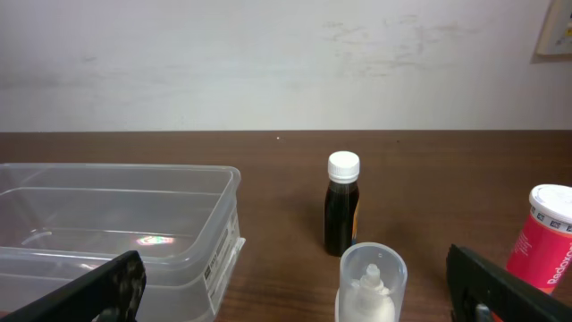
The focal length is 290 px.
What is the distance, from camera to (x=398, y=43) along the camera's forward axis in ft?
1.779

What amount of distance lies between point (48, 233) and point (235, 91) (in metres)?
0.410

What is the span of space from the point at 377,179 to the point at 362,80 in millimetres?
235

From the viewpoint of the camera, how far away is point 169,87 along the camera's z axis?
0.651 m

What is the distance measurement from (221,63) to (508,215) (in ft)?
1.816

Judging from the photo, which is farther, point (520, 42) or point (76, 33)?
point (76, 33)

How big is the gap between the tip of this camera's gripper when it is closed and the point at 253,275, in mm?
222

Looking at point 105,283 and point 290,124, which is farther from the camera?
point 290,124

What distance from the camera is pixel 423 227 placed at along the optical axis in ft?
1.122

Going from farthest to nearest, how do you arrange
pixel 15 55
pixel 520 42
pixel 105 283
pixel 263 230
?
pixel 15 55, pixel 520 42, pixel 263 230, pixel 105 283

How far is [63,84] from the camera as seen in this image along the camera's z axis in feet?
2.239

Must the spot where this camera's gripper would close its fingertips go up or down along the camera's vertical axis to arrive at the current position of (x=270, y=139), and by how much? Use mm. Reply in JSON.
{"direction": "up", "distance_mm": 77}

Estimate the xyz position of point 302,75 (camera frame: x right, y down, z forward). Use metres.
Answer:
(0.039, -0.174, 0.598)

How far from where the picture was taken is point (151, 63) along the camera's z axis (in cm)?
63.1

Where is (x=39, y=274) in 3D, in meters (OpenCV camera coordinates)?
(-0.194, 0.091, 0.228)

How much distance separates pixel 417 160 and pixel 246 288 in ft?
1.173

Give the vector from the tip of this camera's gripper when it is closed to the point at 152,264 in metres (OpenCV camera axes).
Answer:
(-0.093, 0.039, 0.110)

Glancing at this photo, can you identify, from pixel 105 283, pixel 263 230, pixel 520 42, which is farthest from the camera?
pixel 520 42

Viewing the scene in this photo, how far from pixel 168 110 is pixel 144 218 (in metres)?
0.384

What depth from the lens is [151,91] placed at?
26.05 inches

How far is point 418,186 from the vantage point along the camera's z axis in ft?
1.380

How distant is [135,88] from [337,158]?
572mm

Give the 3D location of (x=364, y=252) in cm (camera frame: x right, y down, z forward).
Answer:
(4.0, 4.6, 14.4)

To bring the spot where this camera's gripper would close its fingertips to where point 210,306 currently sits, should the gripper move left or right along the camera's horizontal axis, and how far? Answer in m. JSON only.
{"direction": "left", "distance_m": 0.064}

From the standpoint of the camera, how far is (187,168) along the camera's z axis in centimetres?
31.5

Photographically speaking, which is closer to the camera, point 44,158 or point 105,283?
point 105,283

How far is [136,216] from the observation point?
36.1cm
